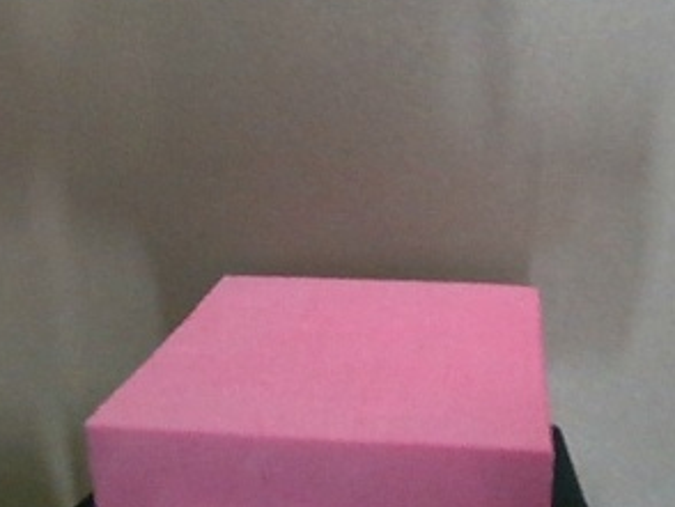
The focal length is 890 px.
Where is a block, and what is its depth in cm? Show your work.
Position in the image: (324, 459)
Endpoints: (95, 488), (549, 488)
Size in pixels = 549 − 95 = 454 px
Real size ≈ 6.0 cm
Depth = focal length × real size ÷ size in pixels = 890 × 6.0 ÷ 454 = 11.8 cm
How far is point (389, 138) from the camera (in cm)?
16.8
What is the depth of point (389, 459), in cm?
11.2
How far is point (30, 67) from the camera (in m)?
0.17
